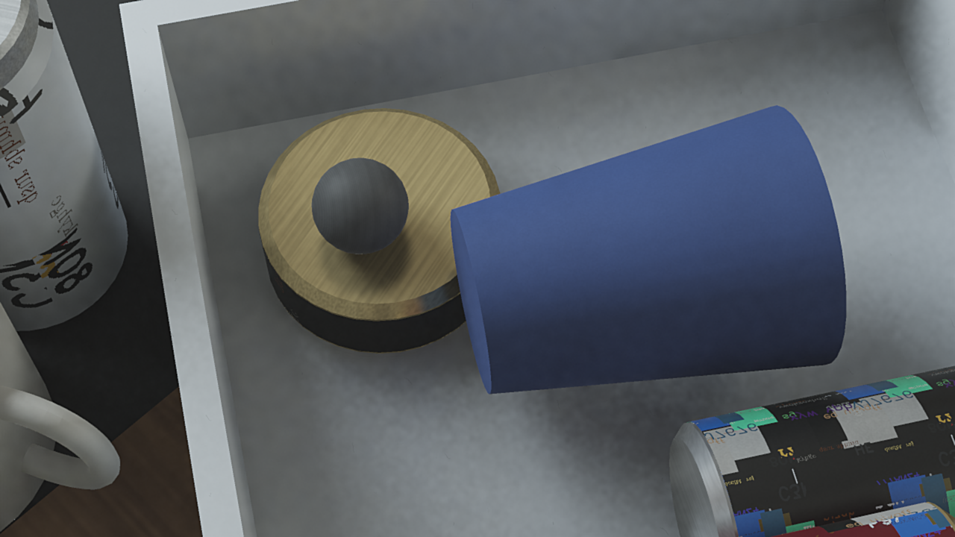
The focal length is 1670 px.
Q: The cup at pixel (658, 263): less than 70 cm from camera?
A. Yes
B. No
A: A
Q: Checking: how far is the can at pixel (392, 278) from my camera right now?
A. 40.0 cm
B. 56.4 cm
A: B
Q: What's the z-distance of the surface at (110, 293) from the camera?
A. 90.4 cm
B. 202.3 cm
C. 135.2 cm
D. 60.4 cm
A: D
Q: So how far away from us is the surface at (941, 519) in this picture?
A. 46.6 cm
B. 97.6 cm
A: A
